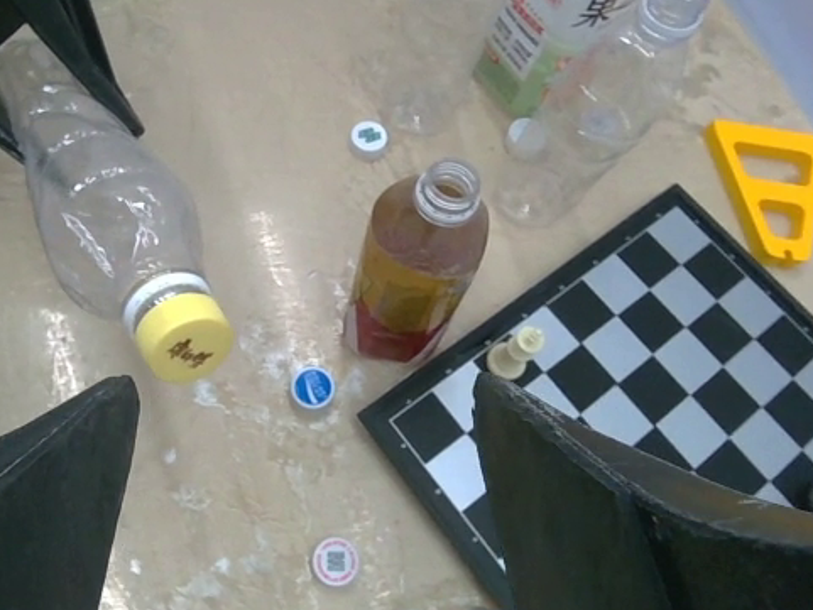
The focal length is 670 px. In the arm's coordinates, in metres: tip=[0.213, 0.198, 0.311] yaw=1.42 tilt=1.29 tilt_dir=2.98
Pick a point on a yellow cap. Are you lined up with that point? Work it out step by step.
Yellow cap: at (186, 335)
Where the gripper would land if it went straight down: (280, 529)
Gap right in the image ≈ -0.034 m
Gap up in the image ≈ 0.033 m
Image right, in the arm's axes = (cos(yaw), sin(yaw)) = (cos(1.42), sin(1.42)) = (0.150, 0.989)
Image up, in the arm's axes = (-sin(yaw), cos(yaw)) = (-0.989, 0.150)
Move = gap right · image right + gap up · image up = -0.034 · (0.150, 0.989) + 0.033 · (-0.989, 0.150) = (-0.038, -0.029) m
New position = tip + move = (0.213, 0.198) + (-0.038, -0.029) = (0.175, 0.169) m
Length of the move = √((-0.038)² + (-0.029)²) = 0.048 m
Lined up (within 0.02 m)? 0.048 ≥ 0.02, so no
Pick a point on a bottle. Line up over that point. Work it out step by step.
Bottle: at (115, 215)
Where the gripper would land if it went straight down: (280, 529)
Gap right in the image ≈ -0.062 m
Gap up in the image ≈ 0.078 m
Image right, in the arm's axes = (cos(yaw), sin(yaw)) = (cos(1.42), sin(1.42)) = (0.150, 0.989)
Image up, in the arm's axes = (-sin(yaw), cos(yaw)) = (-0.989, 0.150)
Move = gap right · image right + gap up · image up = -0.062 · (0.150, 0.989) + 0.078 · (-0.989, 0.150) = (-0.086, -0.050) m
New position = tip + move = (0.213, 0.198) + (-0.086, -0.050) = (0.127, 0.148) m
Length of the move = √((-0.086)² + (-0.050)²) = 0.099 m
Already lined up (within 0.02 m)? 0.099 ≥ 0.02, so no
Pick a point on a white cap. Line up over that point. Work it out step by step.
White cap: at (333, 561)
Where the gripper would land if it went straight down: (280, 529)
Gap right in the image ≈ 0.032 m
Gap up in the image ≈ -0.019 m
Image right, in the arm's axes = (cos(yaw), sin(yaw)) = (cos(1.42), sin(1.42)) = (0.150, 0.989)
Image up, in the arm's axes = (-sin(yaw), cos(yaw)) = (-0.989, 0.150)
Move = gap right · image right + gap up · image up = 0.032 · (0.150, 0.989) + (-0.019) · (-0.989, 0.150) = (0.024, 0.029) m
New position = tip + move = (0.213, 0.198) + (0.024, 0.029) = (0.237, 0.227) m
Length of the move = √(0.024² + 0.029²) = 0.038 m
Already lined up (within 0.02 m)? 0.038 ≥ 0.02, so no
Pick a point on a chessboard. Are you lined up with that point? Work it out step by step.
Chessboard: at (678, 350)
Where the gripper would land if it went straight down: (280, 529)
Gap right in the image ≈ 0.274 m
Gap up in the image ≈ 0.119 m
Image right, in the arm's axes = (cos(yaw), sin(yaw)) = (cos(1.42), sin(1.42)) = (0.150, 0.989)
Image up, in the arm's axes = (-sin(yaw), cos(yaw)) = (-0.989, 0.150)
Move = gap right · image right + gap up · image up = 0.274 · (0.150, 0.989) + 0.119 · (-0.989, 0.150) = (-0.077, 0.289) m
New position = tip + move = (0.213, 0.198) + (-0.077, 0.289) = (0.136, 0.487) m
Length of the move = √((-0.077)² + 0.289²) = 0.299 m
Lined up (within 0.02 m)? 0.299 ≥ 0.02, so no
